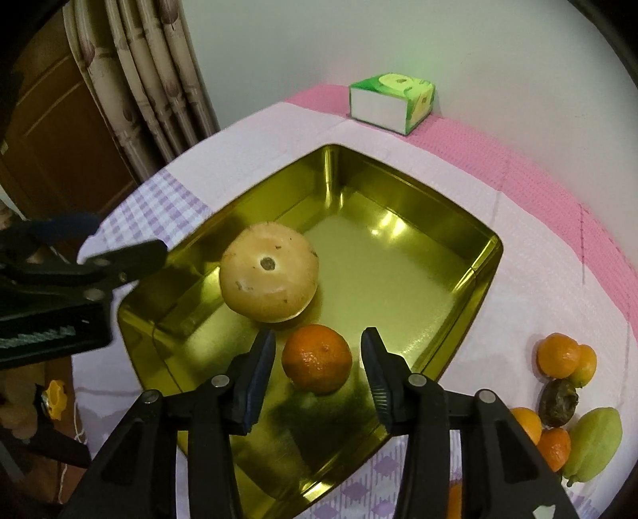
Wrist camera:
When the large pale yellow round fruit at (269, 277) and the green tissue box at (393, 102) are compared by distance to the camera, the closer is the large pale yellow round fruit.
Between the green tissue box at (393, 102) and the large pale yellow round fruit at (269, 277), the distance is 29 cm.
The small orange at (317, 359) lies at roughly 13 cm from the camera.
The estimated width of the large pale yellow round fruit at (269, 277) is 6 cm.
